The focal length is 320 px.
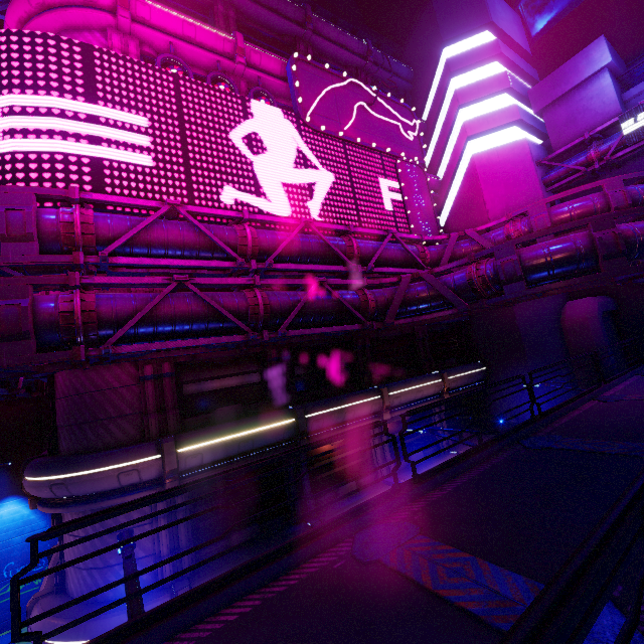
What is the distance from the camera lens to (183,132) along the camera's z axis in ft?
41.9

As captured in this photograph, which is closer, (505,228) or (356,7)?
(505,228)

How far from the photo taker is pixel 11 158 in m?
10.0

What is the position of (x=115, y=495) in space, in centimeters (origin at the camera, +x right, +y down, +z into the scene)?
(-667, 560, 1039)

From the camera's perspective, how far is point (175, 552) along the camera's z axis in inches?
435

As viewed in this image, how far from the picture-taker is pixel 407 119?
21.8 metres

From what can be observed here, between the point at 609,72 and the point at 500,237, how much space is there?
40.3 feet

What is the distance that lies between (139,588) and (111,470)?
7.40 meters

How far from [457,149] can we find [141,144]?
2026 cm

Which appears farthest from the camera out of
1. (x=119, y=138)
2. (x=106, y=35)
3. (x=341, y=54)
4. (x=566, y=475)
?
(x=341, y=54)

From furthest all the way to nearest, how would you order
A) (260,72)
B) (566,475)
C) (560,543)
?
(260,72) > (566,475) > (560,543)

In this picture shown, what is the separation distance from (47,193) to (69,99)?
4695 mm

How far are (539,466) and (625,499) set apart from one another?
16.4ft

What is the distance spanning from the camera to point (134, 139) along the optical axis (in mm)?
11672

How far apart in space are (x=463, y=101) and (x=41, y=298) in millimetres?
26478

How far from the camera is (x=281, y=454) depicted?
462 cm

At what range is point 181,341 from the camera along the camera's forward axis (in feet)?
30.8

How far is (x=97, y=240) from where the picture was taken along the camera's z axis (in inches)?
367

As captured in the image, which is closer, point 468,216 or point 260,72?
point 260,72

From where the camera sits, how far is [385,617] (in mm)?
3170

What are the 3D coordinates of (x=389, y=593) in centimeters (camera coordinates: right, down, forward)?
(73, 293, 348)

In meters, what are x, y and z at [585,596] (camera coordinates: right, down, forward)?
(1.10, 1.15, 1.35)

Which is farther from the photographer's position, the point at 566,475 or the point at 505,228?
the point at 505,228
